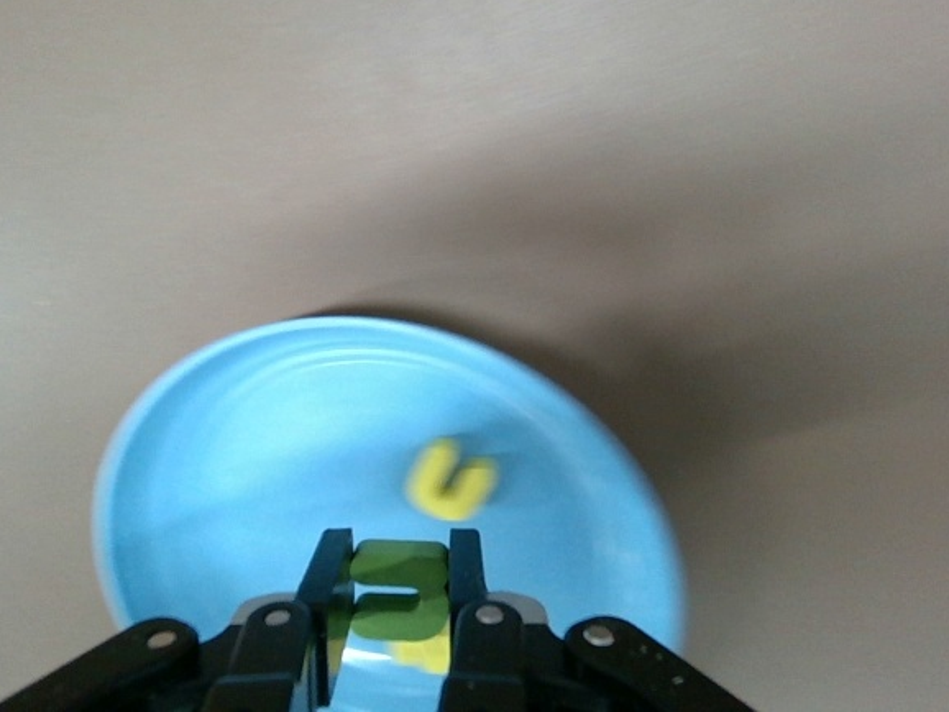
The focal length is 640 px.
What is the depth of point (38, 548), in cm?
26.2
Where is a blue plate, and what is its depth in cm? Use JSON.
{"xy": [204, 435], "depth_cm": 21.9}
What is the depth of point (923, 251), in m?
0.175
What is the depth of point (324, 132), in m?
0.192
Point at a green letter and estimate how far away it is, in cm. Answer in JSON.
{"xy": [403, 620], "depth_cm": 14.7}
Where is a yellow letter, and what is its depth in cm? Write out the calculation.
Pixel: (452, 479)
Opposite edges: (414, 462), (486, 500)
Size in the image = √((486 - 414)² + (500 - 462)²) = 81 px
Physical size ≈ 2.7 cm
Distance = focal length · physical size / size in the image = 640 · 2.7 / 81 = 21.3 cm
